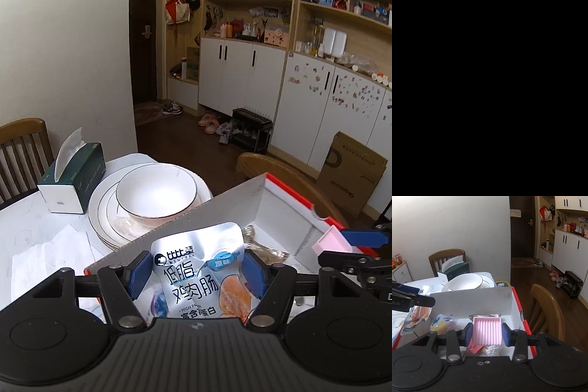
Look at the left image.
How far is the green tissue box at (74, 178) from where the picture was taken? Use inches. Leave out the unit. 13.9
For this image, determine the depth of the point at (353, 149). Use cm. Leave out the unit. 125.3
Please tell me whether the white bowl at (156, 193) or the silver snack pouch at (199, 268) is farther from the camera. white bowl
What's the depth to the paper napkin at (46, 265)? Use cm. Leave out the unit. 29.5
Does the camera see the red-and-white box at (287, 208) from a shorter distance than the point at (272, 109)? Yes.
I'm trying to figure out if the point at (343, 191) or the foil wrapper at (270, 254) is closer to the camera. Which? foil wrapper at (270, 254)
